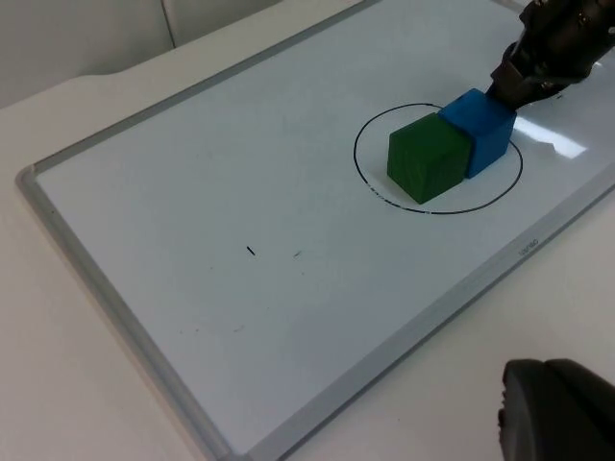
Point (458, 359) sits 43 cm from the camera.
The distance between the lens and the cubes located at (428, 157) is 49 cm.
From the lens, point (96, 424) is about 41 cm away.
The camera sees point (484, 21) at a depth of 71 cm.
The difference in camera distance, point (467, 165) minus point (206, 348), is 8 cm.
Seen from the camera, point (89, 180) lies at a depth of 58 cm.
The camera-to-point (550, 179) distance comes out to 53 cm.
